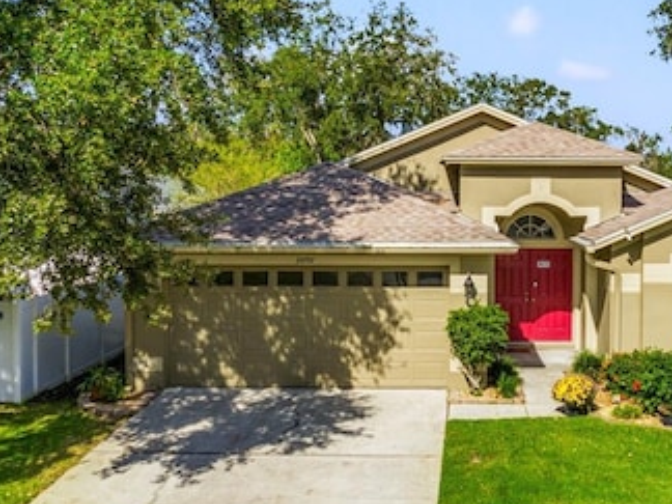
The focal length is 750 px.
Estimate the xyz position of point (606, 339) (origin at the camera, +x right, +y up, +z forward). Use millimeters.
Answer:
(5902, -1899, 15710)

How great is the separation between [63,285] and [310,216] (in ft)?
24.8

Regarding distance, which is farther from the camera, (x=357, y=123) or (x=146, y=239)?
(x=357, y=123)

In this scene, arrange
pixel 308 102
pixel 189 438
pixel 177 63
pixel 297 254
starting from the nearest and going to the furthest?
pixel 177 63 < pixel 189 438 < pixel 297 254 < pixel 308 102

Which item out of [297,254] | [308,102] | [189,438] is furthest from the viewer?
[308,102]

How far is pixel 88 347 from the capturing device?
57.5 ft

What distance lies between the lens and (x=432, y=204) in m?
16.9

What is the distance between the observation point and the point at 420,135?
66.0 feet

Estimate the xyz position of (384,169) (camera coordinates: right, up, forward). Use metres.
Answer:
(1.38, 2.25, 20.41)

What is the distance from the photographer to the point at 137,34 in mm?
8369

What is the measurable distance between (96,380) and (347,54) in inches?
933

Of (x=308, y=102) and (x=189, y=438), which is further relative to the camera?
(x=308, y=102)

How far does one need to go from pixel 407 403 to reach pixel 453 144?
8.82 metres

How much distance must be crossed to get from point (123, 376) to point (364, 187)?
21.8 ft

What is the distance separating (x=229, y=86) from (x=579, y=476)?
327 inches

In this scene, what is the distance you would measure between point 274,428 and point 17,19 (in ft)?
23.9

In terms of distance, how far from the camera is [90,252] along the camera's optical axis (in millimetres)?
8804

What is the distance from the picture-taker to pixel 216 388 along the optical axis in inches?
602

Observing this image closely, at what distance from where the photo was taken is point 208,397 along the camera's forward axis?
48.3 feet

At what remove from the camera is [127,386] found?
15.2m

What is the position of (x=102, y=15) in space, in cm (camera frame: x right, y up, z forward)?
(-241, 248, 830)

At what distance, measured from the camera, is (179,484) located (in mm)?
10499

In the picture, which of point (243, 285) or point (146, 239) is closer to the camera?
point (146, 239)
